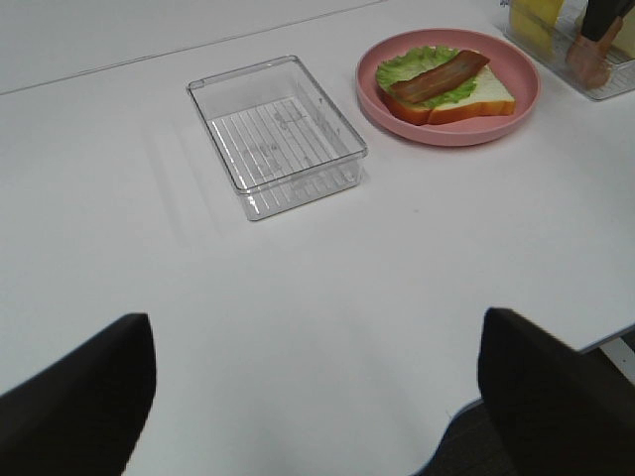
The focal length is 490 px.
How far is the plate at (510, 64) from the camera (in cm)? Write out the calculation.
Physical size ≈ 20.5 cm
Opposite edges: (356, 87), (540, 87)
Apparent size = 540 − 356 = 184 px
Depth = focal length × physical size / apparent size = 490 × 20.5 / 184 = 54.6 cm
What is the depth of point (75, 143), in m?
0.563
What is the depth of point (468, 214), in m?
0.473
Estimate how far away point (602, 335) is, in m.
0.387
